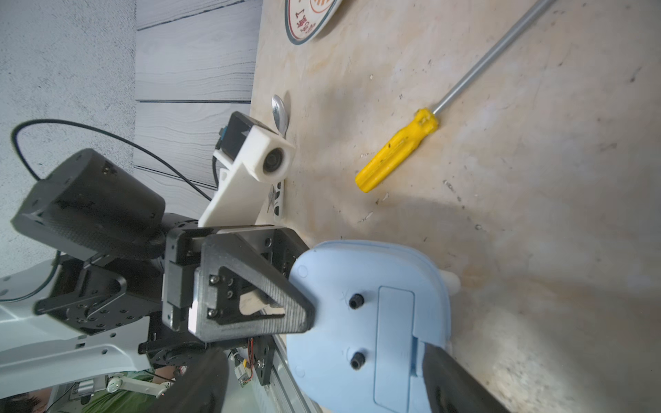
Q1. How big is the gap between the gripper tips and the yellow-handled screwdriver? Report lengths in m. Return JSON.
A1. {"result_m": 0.123}

